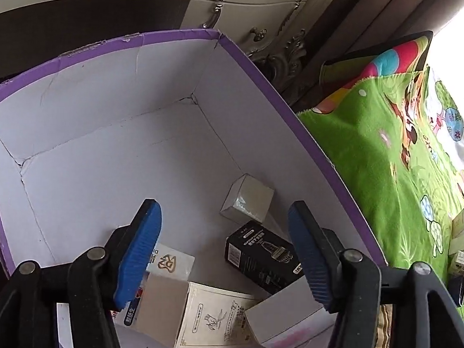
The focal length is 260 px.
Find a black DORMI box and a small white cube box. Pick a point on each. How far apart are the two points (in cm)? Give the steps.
Black DORMI box: at (261, 258), depth ≈ 21.6 cm
Small white cube box: at (248, 199), depth ≈ 25.8 cm
Offset in the image plane ≈ 5.0 cm
Depth offset = 25.8 − 21.6 = 4.2 cm
Total distance = √(offset in the image plane² + depth offset²) = √(5.0² + 4.2²) = 6.5 cm
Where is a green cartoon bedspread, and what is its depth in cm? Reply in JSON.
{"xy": [405, 165], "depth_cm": 29.3}
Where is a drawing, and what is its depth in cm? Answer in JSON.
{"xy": [215, 316], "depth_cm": 15.5}
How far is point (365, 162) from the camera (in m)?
0.22
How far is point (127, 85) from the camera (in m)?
0.24
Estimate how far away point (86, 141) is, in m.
0.25
